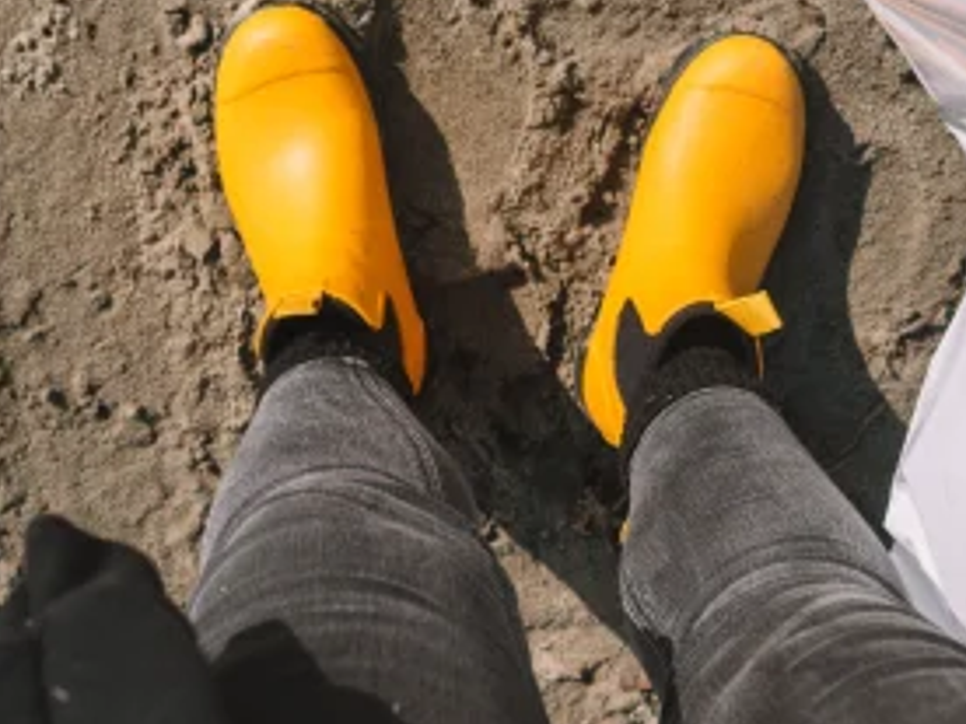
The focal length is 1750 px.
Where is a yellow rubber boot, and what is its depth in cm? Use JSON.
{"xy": [701, 215], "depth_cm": 107.5}
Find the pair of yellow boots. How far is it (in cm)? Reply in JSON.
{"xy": [351, 194], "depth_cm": 107.4}
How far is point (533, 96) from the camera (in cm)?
111.8
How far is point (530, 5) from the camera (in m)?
1.104
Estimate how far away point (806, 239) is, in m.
1.142
